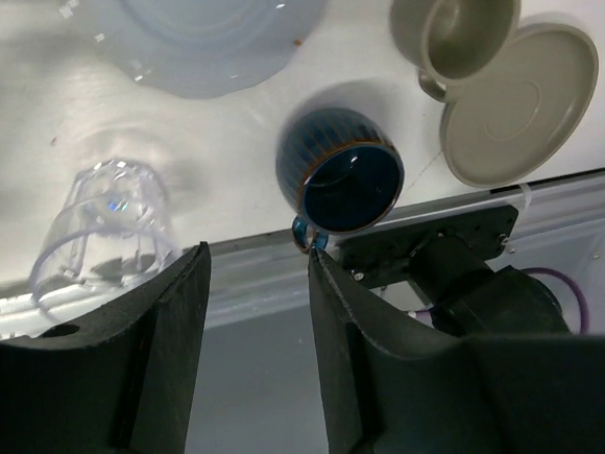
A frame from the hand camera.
Would the beige cup at (456, 13) get closer to the centre if the camera's view shifted right? -> yes
Sweeping a vertical line from the image's left edge toward its right, would it reach the blue cup at (340, 167) before the beige cup at (456, 13)? -> yes
